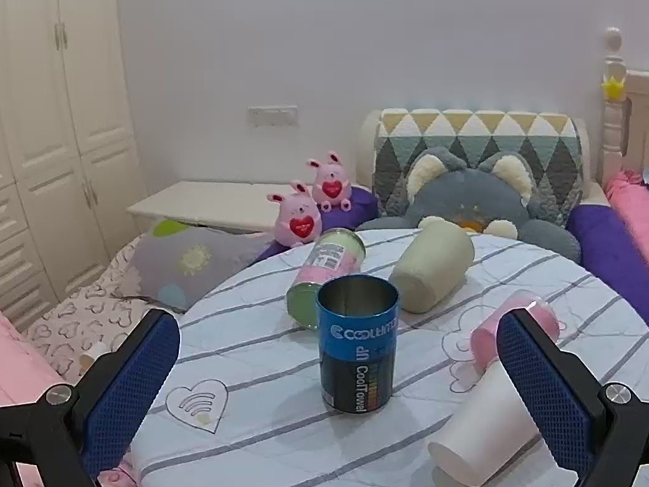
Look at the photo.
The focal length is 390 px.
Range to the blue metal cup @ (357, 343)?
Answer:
0.260 m
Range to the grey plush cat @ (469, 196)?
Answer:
0.957 m
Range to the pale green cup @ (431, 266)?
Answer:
0.401 m
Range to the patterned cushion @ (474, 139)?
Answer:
1.075 m
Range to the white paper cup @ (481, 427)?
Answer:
0.207 m
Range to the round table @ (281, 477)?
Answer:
0.229 m
